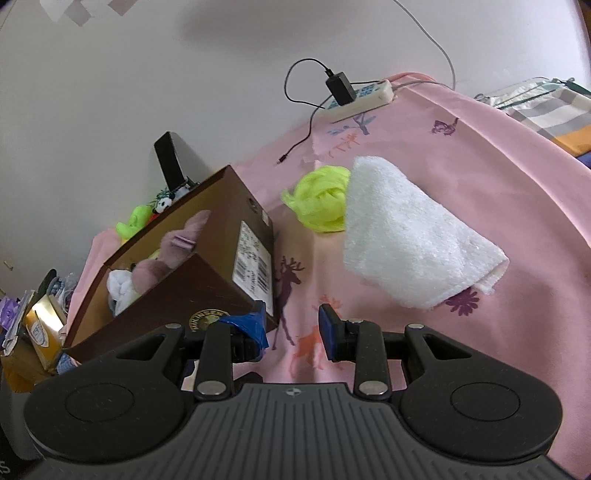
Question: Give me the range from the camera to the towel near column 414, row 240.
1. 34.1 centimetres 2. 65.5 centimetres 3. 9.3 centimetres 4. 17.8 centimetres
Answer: 4

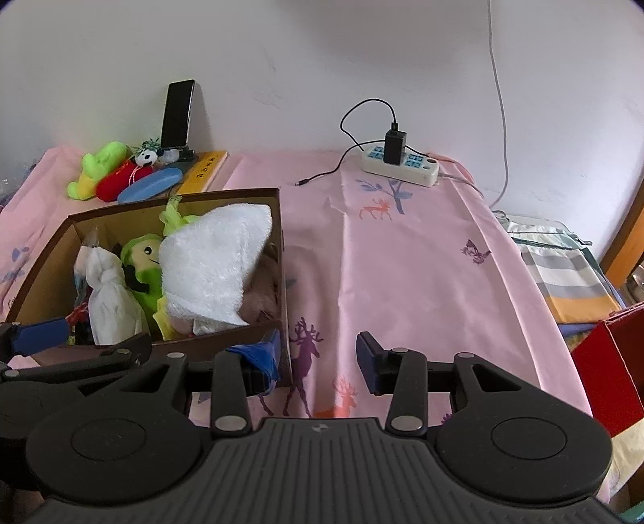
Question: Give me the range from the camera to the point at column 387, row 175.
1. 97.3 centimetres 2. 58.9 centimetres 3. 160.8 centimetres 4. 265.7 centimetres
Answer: 2

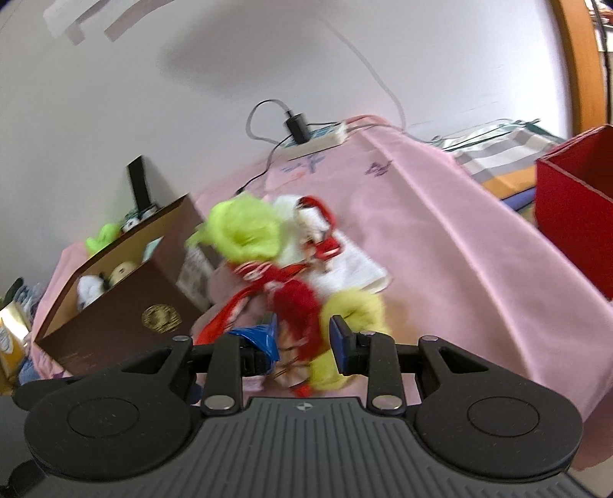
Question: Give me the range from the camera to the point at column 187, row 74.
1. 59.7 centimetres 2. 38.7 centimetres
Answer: 1

